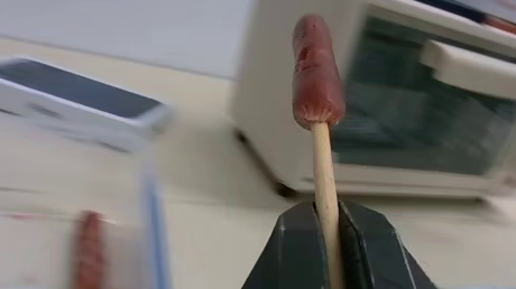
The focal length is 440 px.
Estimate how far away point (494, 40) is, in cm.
36.5
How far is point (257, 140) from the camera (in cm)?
42.2
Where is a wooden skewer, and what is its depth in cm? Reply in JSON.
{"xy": [324, 171], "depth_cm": 10.1}
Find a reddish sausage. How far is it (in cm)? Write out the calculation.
Pixel: (315, 73)
Endpoints: (294, 72), (338, 72)
Span in pixels = 338 - 294 = 44 px
Real span ≈ 1.3 cm
Distance = focal length × real span / span in pixels = 440 × 1.3 / 44 = 13.0 cm
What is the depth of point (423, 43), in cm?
35.1
